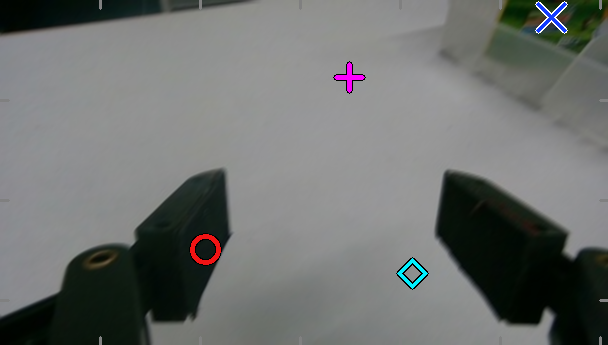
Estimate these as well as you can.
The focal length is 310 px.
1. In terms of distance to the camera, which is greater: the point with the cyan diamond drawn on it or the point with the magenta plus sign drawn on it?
The point with the magenta plus sign drawn on it
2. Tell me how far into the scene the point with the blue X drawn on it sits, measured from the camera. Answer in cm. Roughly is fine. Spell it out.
Twenty-eight centimetres
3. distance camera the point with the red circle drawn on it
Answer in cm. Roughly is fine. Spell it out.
Eight centimetres
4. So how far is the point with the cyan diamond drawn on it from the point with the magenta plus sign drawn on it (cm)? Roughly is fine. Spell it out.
Twenty centimetres
